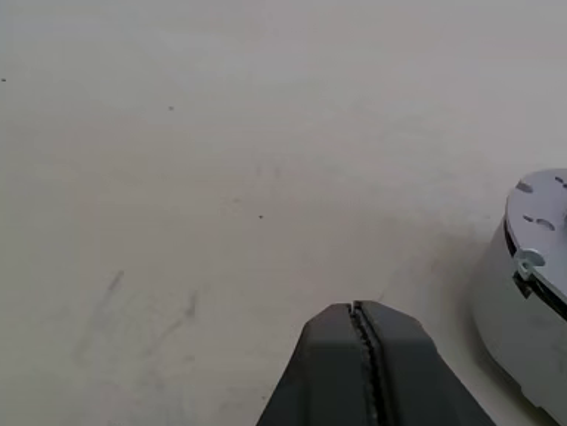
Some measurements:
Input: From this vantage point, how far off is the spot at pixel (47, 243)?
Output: 164 mm
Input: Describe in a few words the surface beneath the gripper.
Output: A pale, scuffed flat surface
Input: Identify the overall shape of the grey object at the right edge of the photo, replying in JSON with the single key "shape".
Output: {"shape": "cylinder"}
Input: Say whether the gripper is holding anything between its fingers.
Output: No, it's holding nothing
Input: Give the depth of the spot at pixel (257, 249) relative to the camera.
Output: 182 mm
